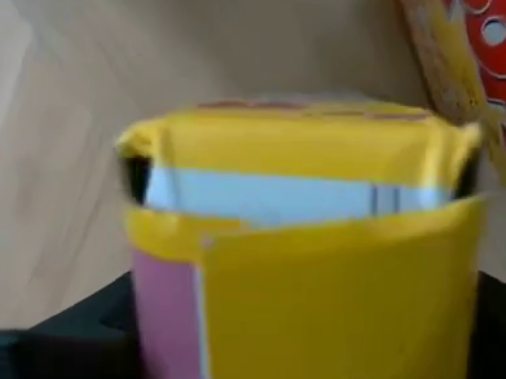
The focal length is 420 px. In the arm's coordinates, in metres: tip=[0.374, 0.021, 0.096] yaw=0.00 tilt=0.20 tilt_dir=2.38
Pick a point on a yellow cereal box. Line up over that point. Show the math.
Yellow cereal box: at (304, 289)
Spot straight below the gripper: (301, 250)
Gap right in the image ≈ 0.004 m
Gap up in the image ≈ 0.016 m (measured parallel to the ground, though from here the point appears below the landing spot)
Image right, in the arm's axes = (cos(yaw), sin(yaw)) = (cos(0.00), sin(0.00)) = (1.000, 0.000)
Image up, in the arm's axes = (-sin(yaw), cos(yaw)) = (0.000, 1.000)
Move = gap right × image right + gap up × image up = 0.004 × (1.000, 0.000) + 0.016 × (0.000, 1.000) = (0.004, 0.016) m
New position = tip + move = (0.374, 0.021) + (0.004, 0.016) = (0.378, 0.037) m
Length of the move = √(0.004² + 0.016²) = 0.016 m
Lined up to begin with (within 0.02 m)? 0.016 < 0.02, so yes
